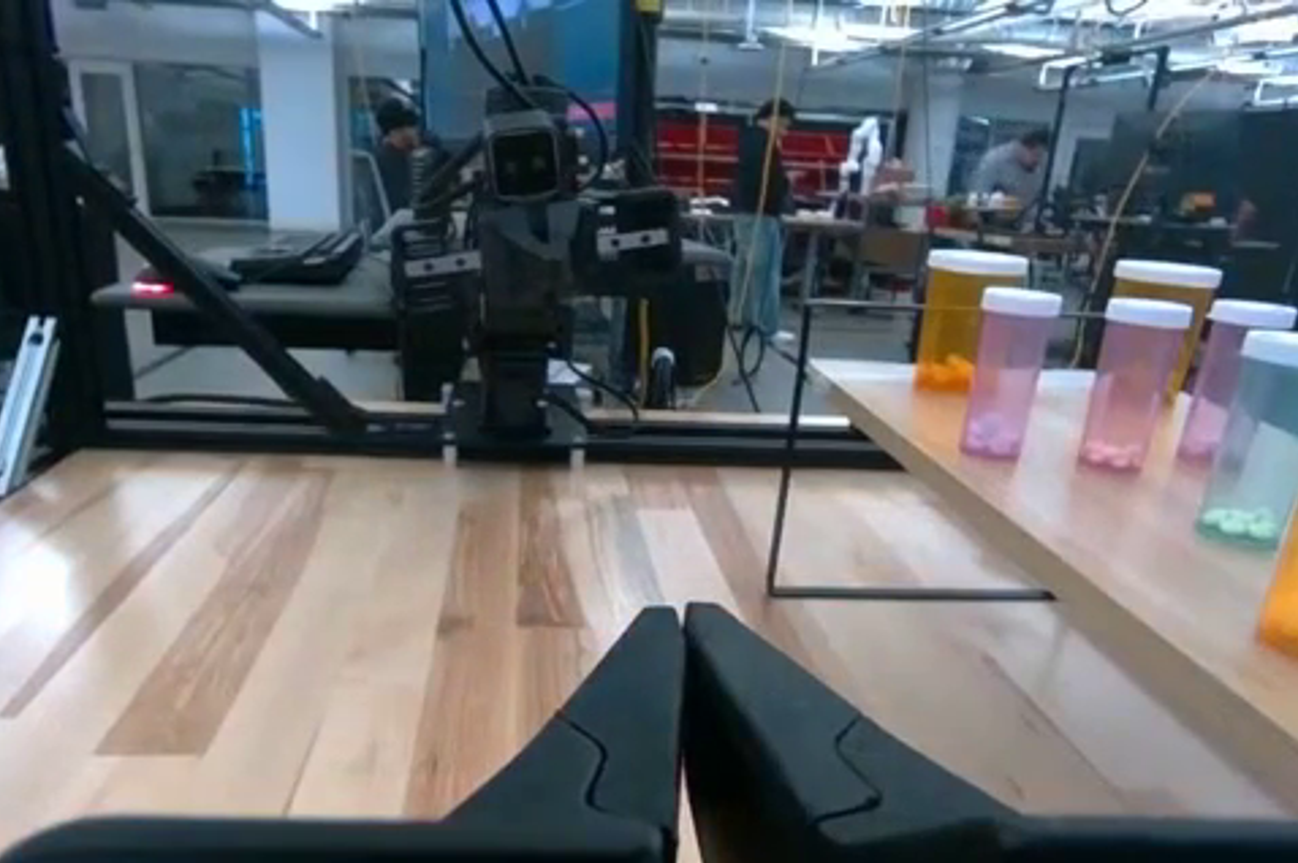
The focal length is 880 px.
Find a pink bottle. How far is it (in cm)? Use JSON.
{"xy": [1025, 310], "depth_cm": 33.6}
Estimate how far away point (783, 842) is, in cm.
6.4
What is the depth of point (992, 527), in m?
0.29
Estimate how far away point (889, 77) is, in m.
4.13
